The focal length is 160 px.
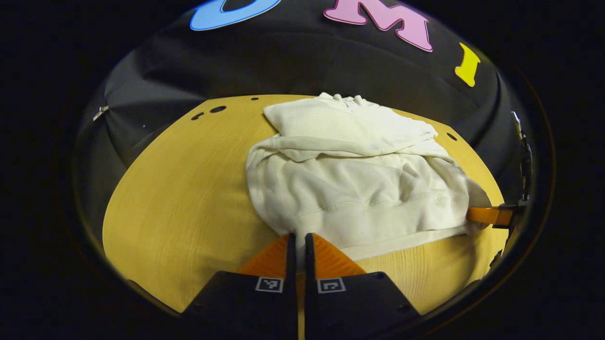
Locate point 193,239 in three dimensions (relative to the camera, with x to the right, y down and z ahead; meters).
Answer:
(-0.129, 0.091, 0.129)

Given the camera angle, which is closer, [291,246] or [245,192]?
[291,246]

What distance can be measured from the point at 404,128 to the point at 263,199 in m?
0.354

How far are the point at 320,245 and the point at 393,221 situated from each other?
0.096 m

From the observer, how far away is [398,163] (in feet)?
0.721

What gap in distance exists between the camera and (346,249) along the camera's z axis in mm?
126

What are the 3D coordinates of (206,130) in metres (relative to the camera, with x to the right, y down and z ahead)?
(-0.230, -0.108, 0.304)

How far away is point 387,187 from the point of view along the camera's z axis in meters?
0.178

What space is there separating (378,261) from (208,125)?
446 millimetres

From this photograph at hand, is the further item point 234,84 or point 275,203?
point 234,84

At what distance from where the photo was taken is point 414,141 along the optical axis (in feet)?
0.826

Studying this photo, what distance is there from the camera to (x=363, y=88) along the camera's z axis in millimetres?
407

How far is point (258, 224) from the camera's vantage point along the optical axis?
0.502ft

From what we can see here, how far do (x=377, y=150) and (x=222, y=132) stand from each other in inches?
12.13

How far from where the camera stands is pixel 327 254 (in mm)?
97

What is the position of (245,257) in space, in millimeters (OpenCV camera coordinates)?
(-58, 100, 124)

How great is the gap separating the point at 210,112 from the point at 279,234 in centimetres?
44.9

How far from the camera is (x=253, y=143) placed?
26.2cm

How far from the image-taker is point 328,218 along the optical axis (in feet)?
0.480

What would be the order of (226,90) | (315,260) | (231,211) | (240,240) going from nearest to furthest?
(315,260) → (240,240) → (231,211) → (226,90)

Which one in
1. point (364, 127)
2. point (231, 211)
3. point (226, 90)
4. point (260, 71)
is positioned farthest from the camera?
point (226, 90)

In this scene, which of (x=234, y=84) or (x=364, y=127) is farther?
(x=234, y=84)

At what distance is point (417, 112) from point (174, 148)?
78.5 centimetres
